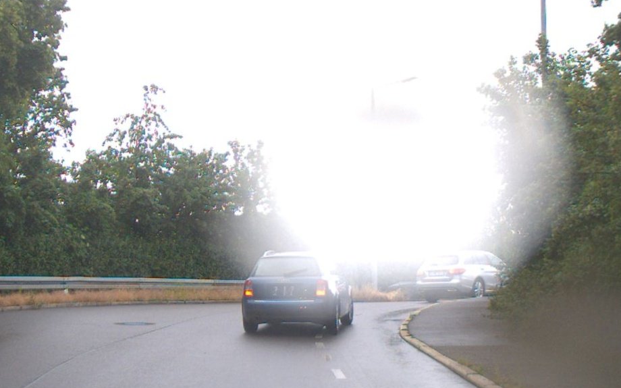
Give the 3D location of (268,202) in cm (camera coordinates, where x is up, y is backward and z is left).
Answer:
(-35, -4401, 167)

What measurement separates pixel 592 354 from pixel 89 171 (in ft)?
78.8

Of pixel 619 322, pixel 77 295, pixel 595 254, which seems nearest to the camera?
pixel 619 322

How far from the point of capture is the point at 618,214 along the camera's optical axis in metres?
16.4

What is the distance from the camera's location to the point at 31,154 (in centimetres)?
3388

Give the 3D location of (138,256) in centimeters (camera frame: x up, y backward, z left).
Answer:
(-205, -3737, 594)

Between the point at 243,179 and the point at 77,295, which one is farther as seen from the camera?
the point at 243,179

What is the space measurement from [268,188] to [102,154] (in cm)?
784

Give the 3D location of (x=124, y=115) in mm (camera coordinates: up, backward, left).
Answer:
(2735, -39684, 6788)

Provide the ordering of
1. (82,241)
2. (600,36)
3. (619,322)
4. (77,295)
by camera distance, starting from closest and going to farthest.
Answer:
(600,36)
(619,322)
(77,295)
(82,241)

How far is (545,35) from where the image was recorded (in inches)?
871

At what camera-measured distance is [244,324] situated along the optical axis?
1932cm

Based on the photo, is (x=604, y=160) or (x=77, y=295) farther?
(x=77, y=295)

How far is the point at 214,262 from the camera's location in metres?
40.3

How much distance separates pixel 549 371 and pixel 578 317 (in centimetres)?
471

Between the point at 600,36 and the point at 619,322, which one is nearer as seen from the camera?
the point at 600,36

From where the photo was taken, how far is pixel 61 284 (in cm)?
2954

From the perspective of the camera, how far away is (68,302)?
28537 mm

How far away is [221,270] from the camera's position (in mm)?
40455

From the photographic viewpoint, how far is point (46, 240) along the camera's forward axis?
109 ft

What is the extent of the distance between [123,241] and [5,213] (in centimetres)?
551

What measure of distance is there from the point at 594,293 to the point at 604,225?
1.53 m

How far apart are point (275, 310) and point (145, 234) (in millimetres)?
20636
